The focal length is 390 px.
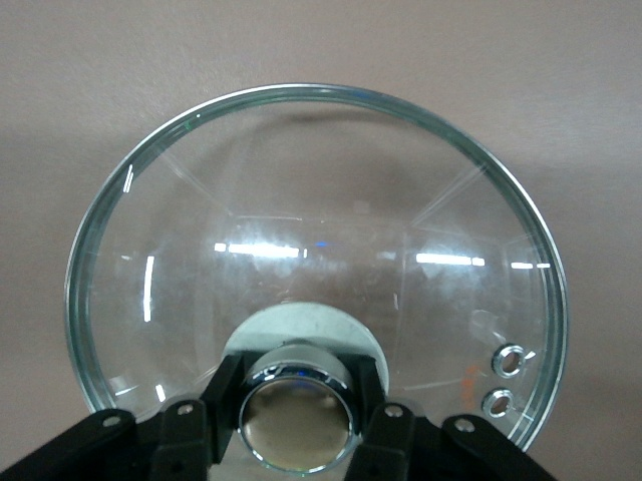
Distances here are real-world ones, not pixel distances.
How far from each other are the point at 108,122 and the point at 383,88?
159mm

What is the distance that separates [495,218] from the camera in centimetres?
20.7

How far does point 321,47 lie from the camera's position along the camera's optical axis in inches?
8.36

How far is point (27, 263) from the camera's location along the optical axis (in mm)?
244

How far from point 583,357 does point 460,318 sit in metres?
0.106

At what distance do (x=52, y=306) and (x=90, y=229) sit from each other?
0.110m

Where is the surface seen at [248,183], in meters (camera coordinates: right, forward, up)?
(-0.043, 0.223, 0.035)

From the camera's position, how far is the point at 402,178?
228 millimetres

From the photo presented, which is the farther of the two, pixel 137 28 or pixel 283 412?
pixel 137 28

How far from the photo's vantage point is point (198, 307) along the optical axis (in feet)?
0.767

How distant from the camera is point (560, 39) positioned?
0.210 metres

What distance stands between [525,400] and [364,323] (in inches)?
3.68

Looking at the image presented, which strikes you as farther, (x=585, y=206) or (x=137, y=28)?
(x=585, y=206)

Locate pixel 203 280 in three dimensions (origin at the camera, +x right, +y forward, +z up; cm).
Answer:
(-7.2, 23.0, -2.1)

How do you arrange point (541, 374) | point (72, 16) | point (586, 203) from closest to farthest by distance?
point (541, 374) < point (72, 16) < point (586, 203)

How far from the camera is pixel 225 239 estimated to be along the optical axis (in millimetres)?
226

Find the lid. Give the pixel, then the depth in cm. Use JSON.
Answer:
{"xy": [301, 219], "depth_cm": 23.1}

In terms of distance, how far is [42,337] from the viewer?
25.6cm
